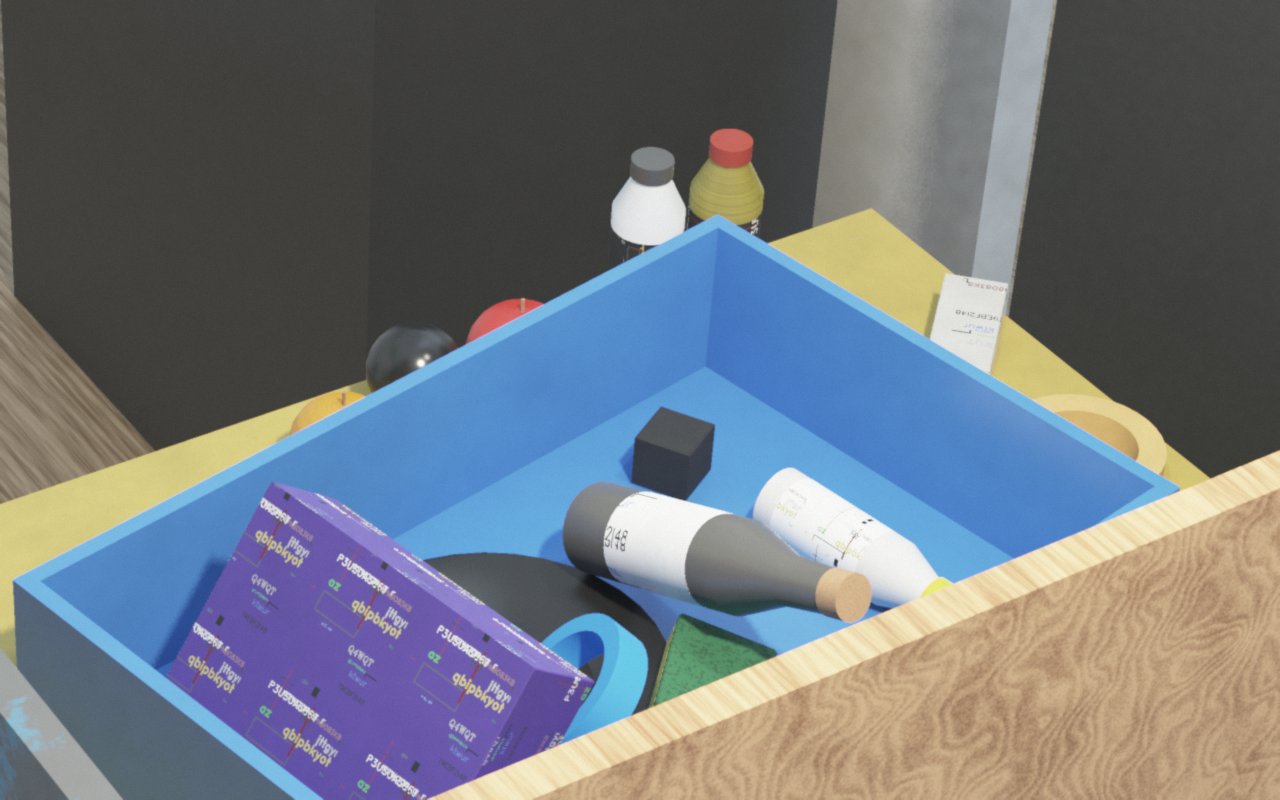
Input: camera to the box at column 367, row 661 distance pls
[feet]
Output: 6.8ft.
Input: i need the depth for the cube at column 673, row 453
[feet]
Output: It's 7.9ft away.
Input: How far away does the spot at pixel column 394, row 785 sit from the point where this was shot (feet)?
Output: That's 6.7ft.
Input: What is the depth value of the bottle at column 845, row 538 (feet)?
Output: Maybe 7.6ft.
